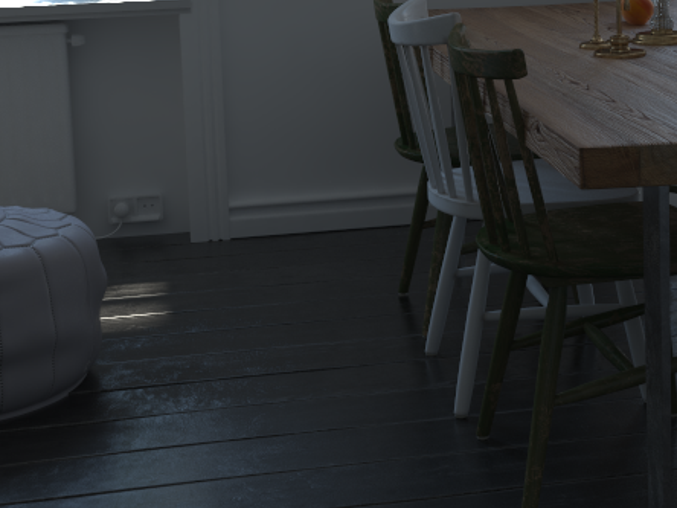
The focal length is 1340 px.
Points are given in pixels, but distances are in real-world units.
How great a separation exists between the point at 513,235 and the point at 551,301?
19 cm

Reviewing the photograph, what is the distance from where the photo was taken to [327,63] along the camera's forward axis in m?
4.25

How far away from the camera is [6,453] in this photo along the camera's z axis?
286 cm

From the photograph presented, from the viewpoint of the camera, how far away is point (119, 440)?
2.87 m

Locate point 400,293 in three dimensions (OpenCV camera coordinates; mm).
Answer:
(167, 104, 3683)

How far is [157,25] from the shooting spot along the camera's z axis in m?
4.28

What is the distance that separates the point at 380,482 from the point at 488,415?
0.88 feet

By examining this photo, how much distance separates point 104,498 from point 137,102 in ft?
6.43

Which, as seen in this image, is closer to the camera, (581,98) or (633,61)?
(581,98)

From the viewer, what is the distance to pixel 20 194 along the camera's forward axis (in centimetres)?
429

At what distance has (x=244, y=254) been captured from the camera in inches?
164

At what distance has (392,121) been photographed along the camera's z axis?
4.32 m

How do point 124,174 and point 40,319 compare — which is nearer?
point 40,319

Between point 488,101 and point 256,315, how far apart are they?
1.27 m

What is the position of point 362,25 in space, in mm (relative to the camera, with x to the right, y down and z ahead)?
(71, -720, 4232)

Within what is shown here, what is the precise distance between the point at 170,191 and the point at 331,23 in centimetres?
76

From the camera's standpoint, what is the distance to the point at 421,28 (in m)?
2.68

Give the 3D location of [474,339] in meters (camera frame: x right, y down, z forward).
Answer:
(0.28, 0.17, 2.83)

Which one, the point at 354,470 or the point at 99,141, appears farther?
the point at 99,141

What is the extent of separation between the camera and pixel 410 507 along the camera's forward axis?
98.3 inches

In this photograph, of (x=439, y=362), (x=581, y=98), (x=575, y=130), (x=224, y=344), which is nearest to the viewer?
(x=575, y=130)

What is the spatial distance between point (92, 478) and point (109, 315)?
100cm

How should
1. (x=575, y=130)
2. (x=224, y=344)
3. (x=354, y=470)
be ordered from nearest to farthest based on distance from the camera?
1. (x=575, y=130)
2. (x=354, y=470)
3. (x=224, y=344)
